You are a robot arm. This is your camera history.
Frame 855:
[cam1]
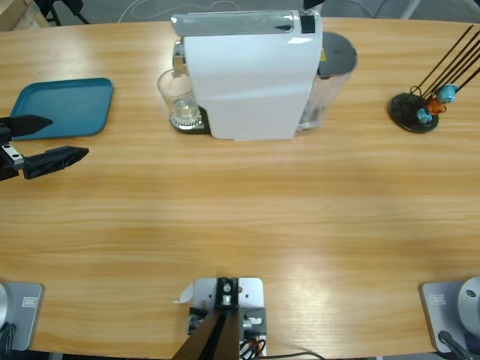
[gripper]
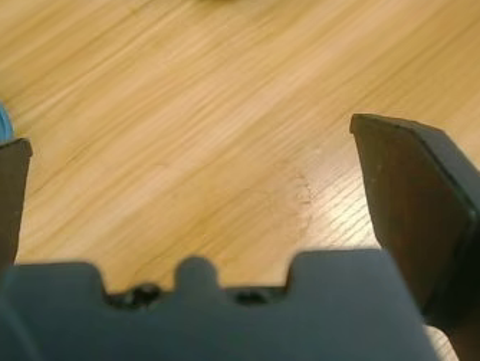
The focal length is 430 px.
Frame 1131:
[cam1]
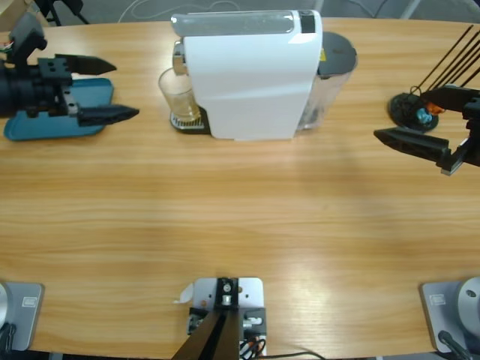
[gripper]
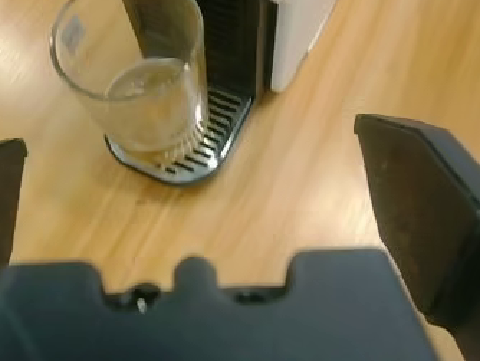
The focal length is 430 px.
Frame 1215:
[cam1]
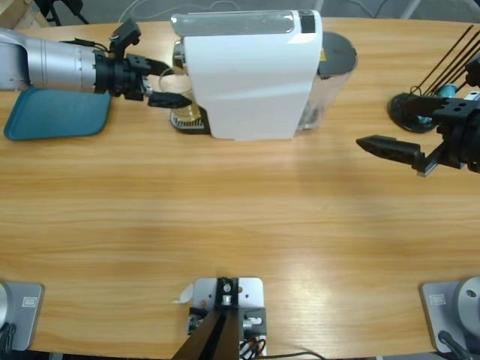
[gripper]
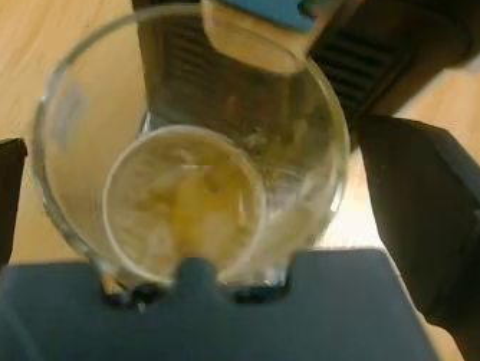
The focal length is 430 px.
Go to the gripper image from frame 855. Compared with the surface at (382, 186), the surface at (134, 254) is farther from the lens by 13.2 centimeters.
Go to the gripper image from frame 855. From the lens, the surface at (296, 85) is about 27.9 centimeters away.
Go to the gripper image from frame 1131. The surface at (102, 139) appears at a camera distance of 29.4 centimeters.
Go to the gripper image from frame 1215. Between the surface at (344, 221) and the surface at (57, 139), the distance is 15.1 centimeters.
